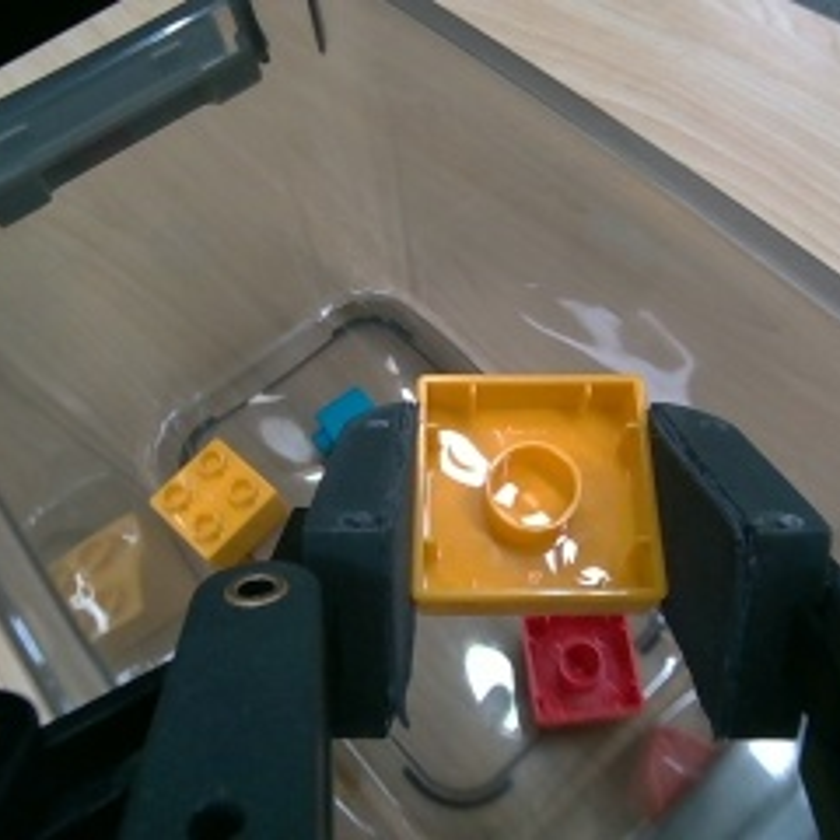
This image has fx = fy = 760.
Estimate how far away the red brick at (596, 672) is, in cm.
22.4
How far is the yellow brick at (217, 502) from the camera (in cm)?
25.8
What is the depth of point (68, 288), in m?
0.240
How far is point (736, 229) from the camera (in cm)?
16.7
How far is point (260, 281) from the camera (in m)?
0.299
